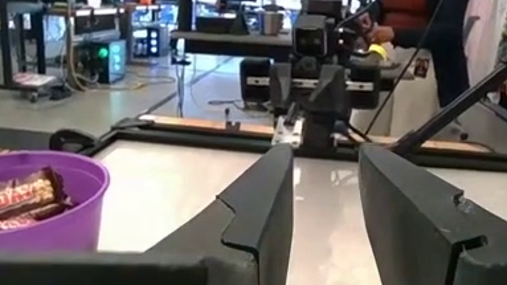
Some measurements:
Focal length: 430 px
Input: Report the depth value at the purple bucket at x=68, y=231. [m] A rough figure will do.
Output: 0.29 m
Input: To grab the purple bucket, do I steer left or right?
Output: left
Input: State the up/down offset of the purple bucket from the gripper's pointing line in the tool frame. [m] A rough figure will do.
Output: 0.13 m down
